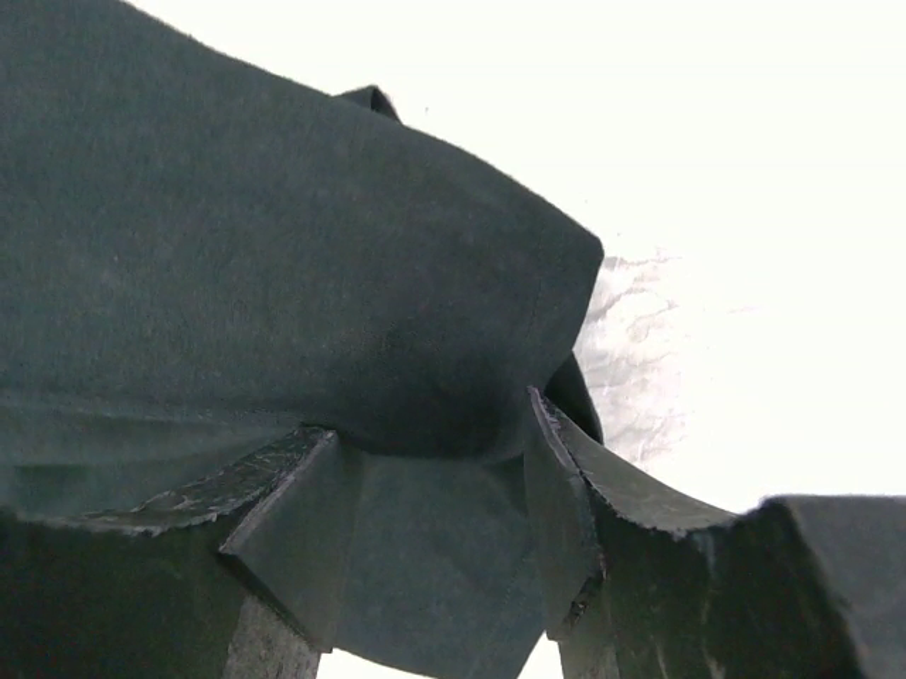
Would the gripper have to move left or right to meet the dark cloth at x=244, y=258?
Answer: left
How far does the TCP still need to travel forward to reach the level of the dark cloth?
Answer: 1.2 inches
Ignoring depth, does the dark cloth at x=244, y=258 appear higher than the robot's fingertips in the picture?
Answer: yes
